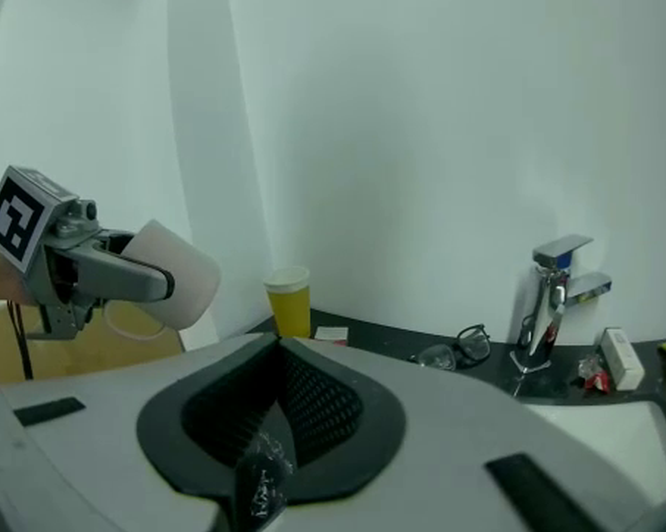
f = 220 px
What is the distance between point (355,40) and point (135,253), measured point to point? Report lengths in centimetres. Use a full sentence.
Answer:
Point (355,40) and point (135,253) sit about 46.6 centimetres from each other.
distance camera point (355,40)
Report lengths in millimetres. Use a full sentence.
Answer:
Relative to the camera, point (355,40) sits at a depth of 276 millimetres.
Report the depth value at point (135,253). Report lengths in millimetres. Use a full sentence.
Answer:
Relative to the camera, point (135,253) sits at a depth of 145 millimetres.
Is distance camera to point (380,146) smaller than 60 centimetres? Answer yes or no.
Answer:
Yes
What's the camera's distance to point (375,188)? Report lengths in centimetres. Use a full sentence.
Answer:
From the viewpoint of this photo, point (375,188) is 37.6 centimetres away.
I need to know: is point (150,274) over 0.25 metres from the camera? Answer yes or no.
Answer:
No
